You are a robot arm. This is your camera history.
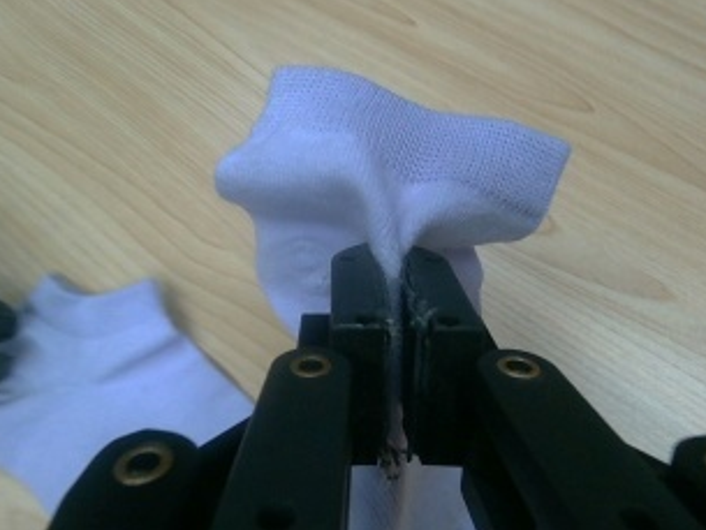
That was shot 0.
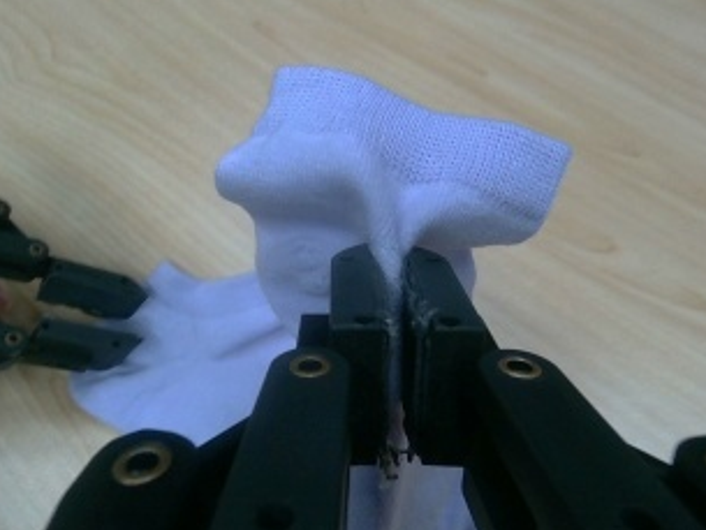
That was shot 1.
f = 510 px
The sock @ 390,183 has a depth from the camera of 0.099 m.
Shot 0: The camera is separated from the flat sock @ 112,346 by 0.198 m.
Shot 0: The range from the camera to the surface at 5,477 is 0.191 m.
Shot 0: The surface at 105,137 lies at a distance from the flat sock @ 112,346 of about 0.112 m.
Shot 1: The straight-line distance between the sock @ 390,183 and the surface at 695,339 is 0.206 m.
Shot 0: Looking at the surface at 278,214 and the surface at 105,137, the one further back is the surface at 105,137.
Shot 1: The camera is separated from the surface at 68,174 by 0.268 m.
